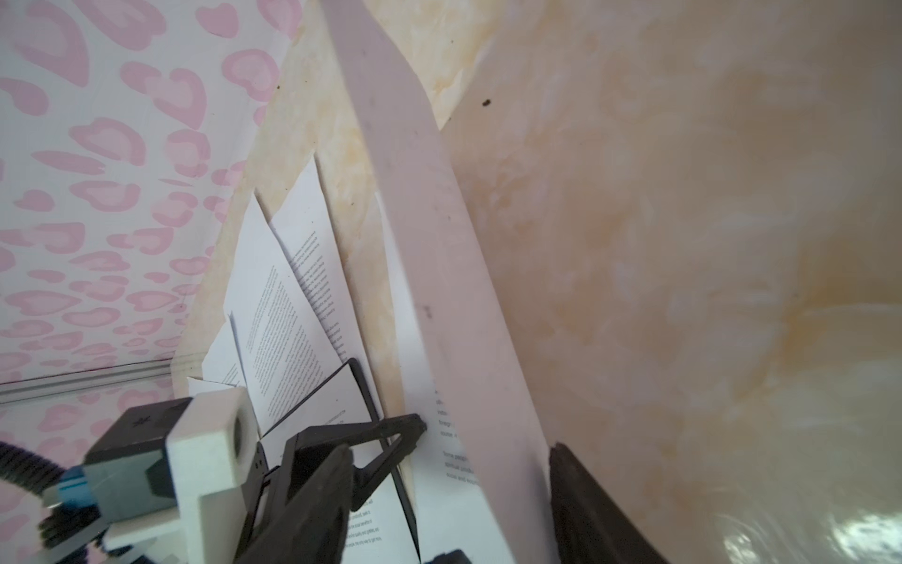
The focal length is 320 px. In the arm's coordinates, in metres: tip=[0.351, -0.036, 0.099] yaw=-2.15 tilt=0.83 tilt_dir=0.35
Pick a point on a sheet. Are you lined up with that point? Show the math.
Sheet: pixel (286, 351)
Where the gripper would land if lowered straight down: (558, 387)
Gap right in the image ≈ -0.308 m
Gap up in the image ≈ -0.024 m (as if seen from straight overhead; perspective puts the point's pixel above the landing spot)
Image right, in the arm's axes = (cos(yaw), sin(yaw)) = (cos(-2.15), sin(-2.15)) = (-0.547, -0.837)
Image up, in the arm's axes = (-sin(yaw), cos(yaw)) = (0.837, -0.547)
Move = gap right × image right + gap up × image up = -0.308 × (-0.547, -0.837) + (-0.024) × (0.837, -0.547) = (0.148, 0.271) m
Goal = tip + move = (0.351, -0.036) + (0.148, 0.271) = (0.499, 0.235) m
Length of the move = √(0.148² + 0.271²) = 0.309 m
Lined up (within 0.02 m)? 0.309 ≥ 0.02, so no
